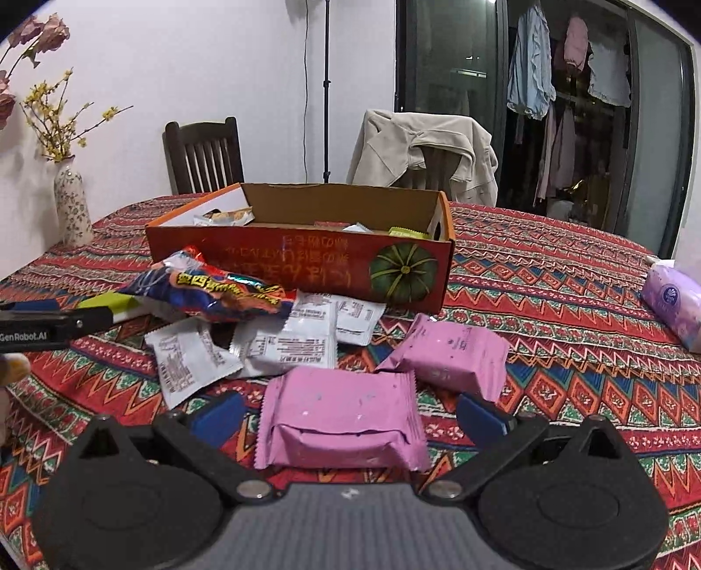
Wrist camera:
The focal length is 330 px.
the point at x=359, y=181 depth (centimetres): 115.1
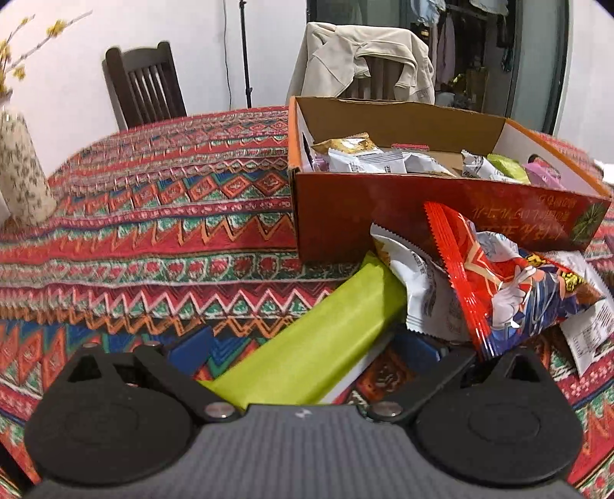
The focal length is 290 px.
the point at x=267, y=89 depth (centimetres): 150.9
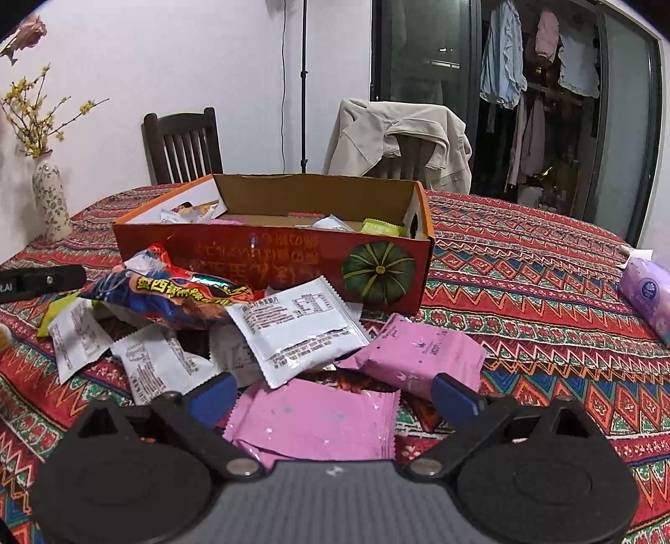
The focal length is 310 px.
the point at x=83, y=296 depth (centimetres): 18.5
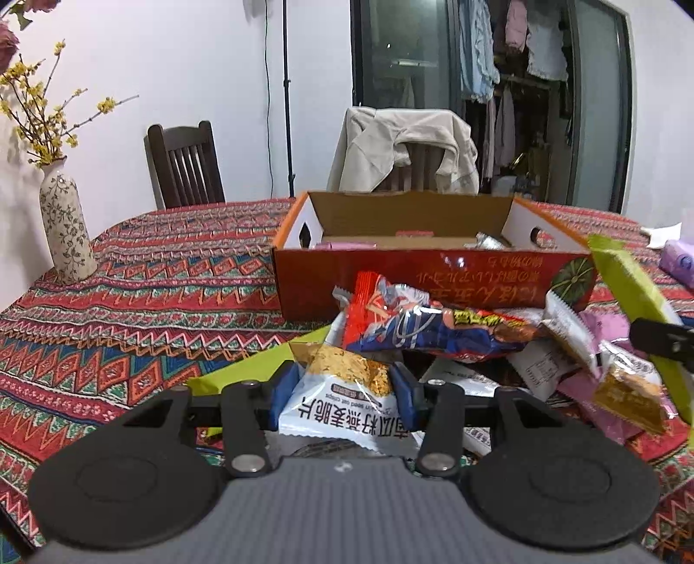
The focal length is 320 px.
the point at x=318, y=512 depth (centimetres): 4.6
